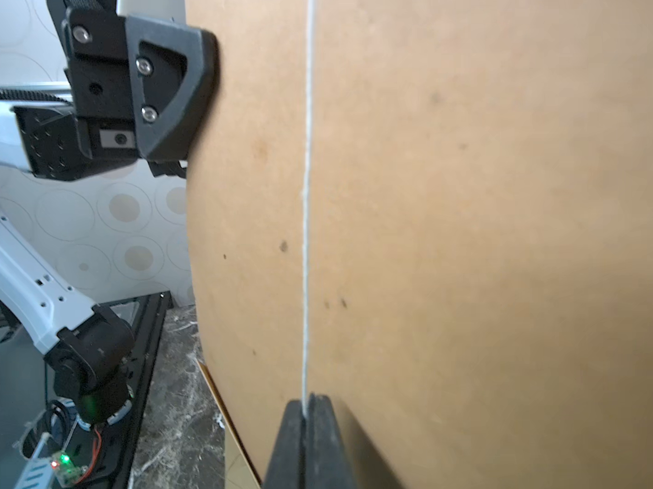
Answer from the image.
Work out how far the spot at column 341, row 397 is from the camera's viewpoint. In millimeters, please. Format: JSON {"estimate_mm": 95}
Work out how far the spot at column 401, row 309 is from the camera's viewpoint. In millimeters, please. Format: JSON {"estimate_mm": 74}
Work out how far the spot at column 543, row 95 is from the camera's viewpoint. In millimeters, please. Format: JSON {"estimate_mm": 48}
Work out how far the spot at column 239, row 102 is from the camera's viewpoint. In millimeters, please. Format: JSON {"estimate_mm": 112}
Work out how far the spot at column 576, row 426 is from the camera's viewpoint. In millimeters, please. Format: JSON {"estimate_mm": 54}
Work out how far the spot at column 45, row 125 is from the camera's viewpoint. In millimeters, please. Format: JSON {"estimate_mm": 229}
